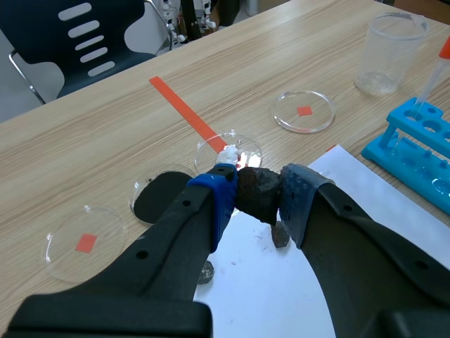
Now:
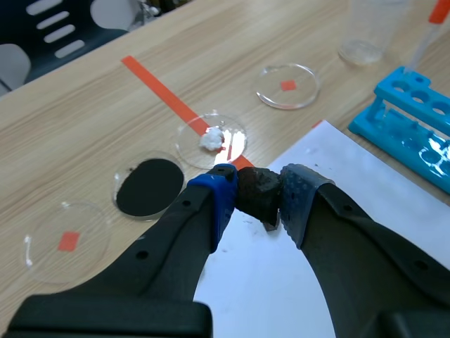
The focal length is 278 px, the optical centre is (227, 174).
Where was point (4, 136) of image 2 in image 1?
[37, 143]
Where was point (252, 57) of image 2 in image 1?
[271, 83]
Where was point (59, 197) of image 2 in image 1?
[81, 201]
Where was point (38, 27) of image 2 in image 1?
[76, 48]
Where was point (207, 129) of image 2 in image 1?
[225, 147]
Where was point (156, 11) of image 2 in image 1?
[183, 38]
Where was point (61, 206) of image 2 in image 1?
[82, 209]
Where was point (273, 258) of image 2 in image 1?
[281, 273]
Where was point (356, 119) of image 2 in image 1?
[369, 145]
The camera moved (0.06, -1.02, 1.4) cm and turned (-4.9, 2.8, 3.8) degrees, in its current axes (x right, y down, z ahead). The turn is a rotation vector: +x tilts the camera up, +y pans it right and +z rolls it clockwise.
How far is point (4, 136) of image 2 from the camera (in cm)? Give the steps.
In image 1: (37, 143)
Lens distortion: small
Corrected for the turn = (37, 143) rotated by (4.9, -2.8, -3.8) degrees = (11, 131)
Disparity in x = 11 − 4 = 7 px, too small to triangulate
Estimated depth ≈ 38.9 cm
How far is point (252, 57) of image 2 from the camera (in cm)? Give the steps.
In image 1: (271, 83)
Lens distortion: small
Corrected for the turn = (271, 83) rotated by (4.9, -2.8, -3.8) degrees = (251, 54)
Disparity in y = 54 − 57 = -3 px, too small to triangulate
Estimated depth ≈ 44.3 cm
